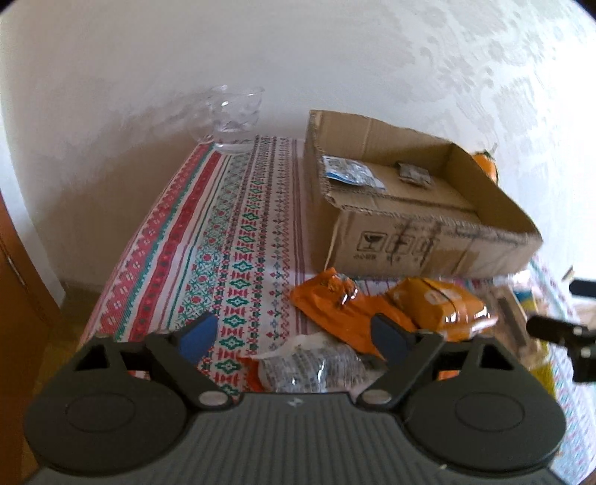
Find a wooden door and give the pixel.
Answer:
[14, 261]

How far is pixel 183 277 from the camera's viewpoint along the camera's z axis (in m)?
0.211

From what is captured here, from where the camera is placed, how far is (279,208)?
29.8 cm

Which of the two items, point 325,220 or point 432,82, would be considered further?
point 432,82

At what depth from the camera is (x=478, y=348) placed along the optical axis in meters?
0.074

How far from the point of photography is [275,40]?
0.334m

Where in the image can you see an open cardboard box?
[409, 208]

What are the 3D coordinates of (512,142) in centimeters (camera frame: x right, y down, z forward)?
(47.3, -23.5, 43.1)

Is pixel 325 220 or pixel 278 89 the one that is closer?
pixel 325 220

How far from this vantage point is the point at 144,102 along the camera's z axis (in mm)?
381

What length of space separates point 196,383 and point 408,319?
156 mm

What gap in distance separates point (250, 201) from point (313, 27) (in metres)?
0.295

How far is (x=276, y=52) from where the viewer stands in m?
0.349

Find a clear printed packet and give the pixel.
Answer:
(313, 366)

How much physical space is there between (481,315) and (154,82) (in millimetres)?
537

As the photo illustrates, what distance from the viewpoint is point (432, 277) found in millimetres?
235

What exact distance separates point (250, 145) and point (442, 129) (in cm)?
35.1

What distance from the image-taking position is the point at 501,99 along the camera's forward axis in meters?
0.373

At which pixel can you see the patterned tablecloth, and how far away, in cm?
(231,224), 26.4 cm

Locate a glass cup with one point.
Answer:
(234,119)

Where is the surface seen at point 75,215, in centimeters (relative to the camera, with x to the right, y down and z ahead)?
(-53.5, -8.6, 51.8)
